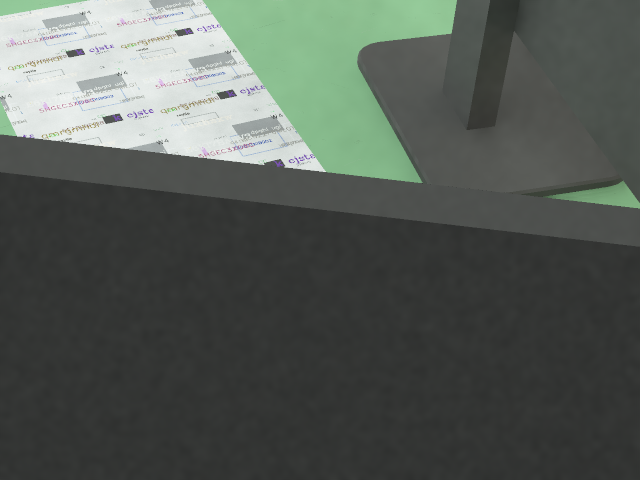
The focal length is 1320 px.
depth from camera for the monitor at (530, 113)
43.1 inches.
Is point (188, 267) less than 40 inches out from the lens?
Yes.
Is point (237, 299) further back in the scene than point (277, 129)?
No.
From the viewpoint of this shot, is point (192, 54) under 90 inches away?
Yes.
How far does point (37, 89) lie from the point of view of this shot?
42.8 inches.
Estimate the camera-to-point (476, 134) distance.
42.1 inches.
